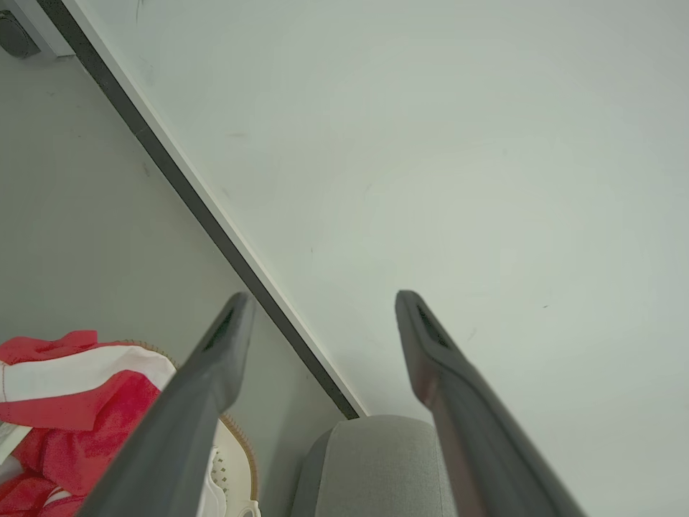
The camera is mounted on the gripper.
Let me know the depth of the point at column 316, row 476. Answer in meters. 0.664 m
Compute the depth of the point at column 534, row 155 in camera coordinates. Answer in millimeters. 635 mm
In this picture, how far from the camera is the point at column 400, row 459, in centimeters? 62.1 cm
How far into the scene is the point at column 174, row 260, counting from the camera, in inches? 26.2 in
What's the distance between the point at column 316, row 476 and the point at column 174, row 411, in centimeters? 71.9 cm
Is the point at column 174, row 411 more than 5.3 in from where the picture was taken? No
